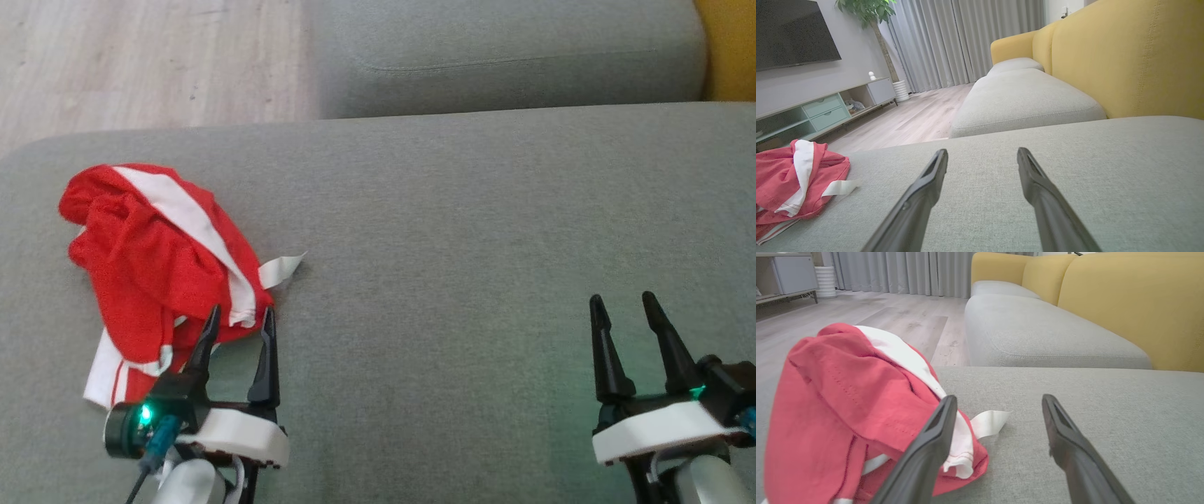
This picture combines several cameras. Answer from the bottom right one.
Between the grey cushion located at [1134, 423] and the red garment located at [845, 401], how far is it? 30.3 cm.
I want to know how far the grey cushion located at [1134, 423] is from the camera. 24.9 cm.
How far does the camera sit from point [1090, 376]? 37.7 cm.
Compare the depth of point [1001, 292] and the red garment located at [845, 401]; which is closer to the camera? The red garment located at [845, 401].
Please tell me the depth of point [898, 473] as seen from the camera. 6.5 cm.
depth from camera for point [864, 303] 259.6 cm.
